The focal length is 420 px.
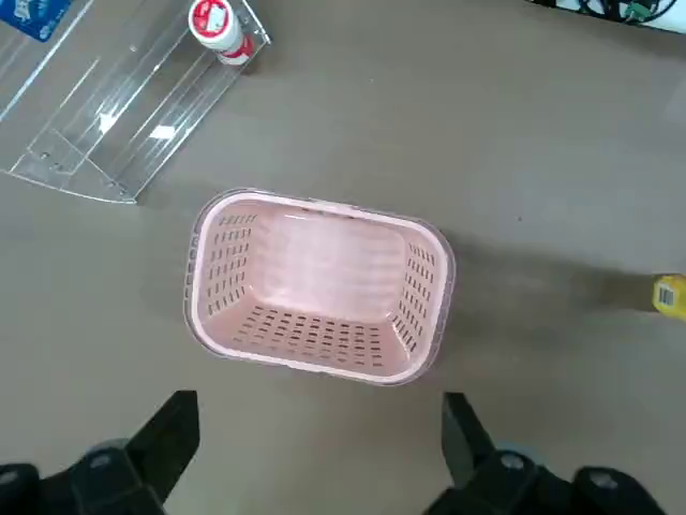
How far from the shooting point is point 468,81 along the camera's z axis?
23.64 inches

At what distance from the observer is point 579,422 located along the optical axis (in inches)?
26.87

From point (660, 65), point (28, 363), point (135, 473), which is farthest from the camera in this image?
point (28, 363)

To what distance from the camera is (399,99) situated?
60.6 cm

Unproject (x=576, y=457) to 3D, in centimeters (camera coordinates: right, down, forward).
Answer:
(38.9, 32.6, 69.2)

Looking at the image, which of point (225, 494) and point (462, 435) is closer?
point (462, 435)

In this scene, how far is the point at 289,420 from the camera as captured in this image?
2.259ft

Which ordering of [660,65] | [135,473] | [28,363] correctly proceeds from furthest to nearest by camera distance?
[28,363]
[660,65]
[135,473]

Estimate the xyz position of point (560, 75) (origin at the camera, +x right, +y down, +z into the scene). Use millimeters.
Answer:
(312, -272, 598)

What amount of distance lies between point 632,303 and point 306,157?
21.99 inches

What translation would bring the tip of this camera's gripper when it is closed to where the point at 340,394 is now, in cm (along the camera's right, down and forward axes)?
(0.1, 16.3, 52.5)

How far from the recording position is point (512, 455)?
98 millimetres

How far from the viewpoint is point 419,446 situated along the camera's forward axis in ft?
2.274

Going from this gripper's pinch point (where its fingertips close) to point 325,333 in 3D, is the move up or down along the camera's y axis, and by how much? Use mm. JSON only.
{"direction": "down", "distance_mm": 48}

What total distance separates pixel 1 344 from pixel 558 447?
93.5cm

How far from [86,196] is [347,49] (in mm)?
447

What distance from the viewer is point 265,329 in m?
0.566

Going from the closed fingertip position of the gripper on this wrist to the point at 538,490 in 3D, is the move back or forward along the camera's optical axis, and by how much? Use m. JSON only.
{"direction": "back", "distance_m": 0.067}

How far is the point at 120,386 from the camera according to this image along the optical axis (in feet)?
2.241

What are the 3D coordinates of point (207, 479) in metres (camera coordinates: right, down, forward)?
(-0.235, 0.370, 0.708)

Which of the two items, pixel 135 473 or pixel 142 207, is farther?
pixel 142 207

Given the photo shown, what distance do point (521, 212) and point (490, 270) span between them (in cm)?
9.9

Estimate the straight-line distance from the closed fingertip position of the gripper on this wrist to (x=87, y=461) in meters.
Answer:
0.080

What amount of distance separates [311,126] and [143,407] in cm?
53.2

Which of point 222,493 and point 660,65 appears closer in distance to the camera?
point 660,65

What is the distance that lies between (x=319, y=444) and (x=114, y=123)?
59.8 centimetres

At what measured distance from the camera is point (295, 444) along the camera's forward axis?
2.282 ft
